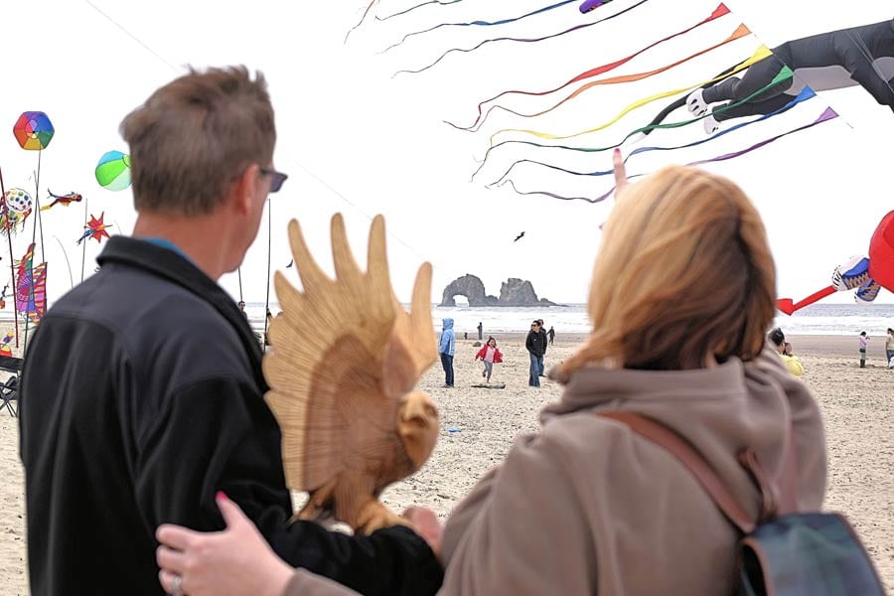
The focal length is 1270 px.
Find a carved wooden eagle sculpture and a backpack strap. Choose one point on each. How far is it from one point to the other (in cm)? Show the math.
Carved wooden eagle sculpture: pixel (350, 381), depth ≈ 182.6 cm
Backpack strap: pixel (690, 464), depth ≈ 176.3 cm
Difference across the image ≈ 49.0 cm
Depth difference = 182.6 - 176.3 = 6.3 cm
Total distance = √(difference across the image² + depth difference²) = √(49.0² + 6.3²) = 49.4 cm
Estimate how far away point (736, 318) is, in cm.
179.1
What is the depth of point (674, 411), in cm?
176.6
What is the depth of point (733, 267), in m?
1.785
